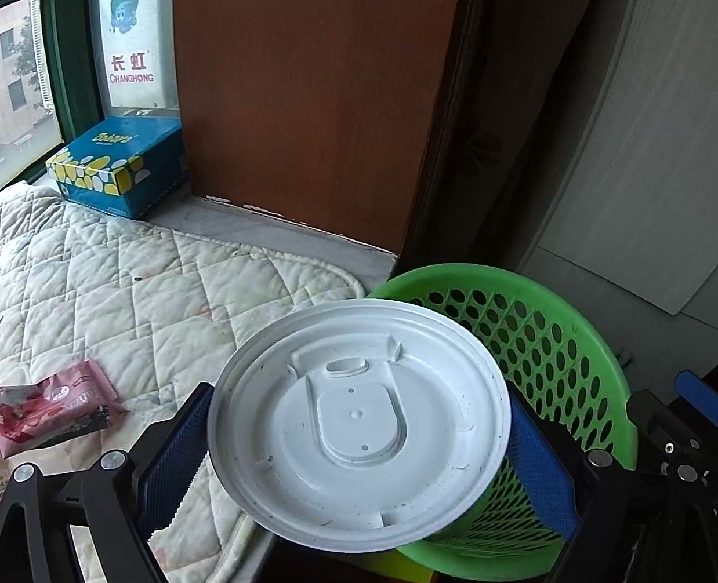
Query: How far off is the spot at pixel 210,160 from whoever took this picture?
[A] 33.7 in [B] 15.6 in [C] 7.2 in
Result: B
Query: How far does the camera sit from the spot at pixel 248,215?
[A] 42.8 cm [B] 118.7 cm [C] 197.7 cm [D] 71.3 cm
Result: A
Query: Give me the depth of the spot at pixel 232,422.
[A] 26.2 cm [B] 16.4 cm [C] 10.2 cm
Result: C
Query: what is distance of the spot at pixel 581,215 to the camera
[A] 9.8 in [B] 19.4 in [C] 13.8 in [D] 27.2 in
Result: B
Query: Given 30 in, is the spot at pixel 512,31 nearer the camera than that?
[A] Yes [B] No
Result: A
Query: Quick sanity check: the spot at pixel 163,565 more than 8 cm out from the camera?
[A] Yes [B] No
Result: A
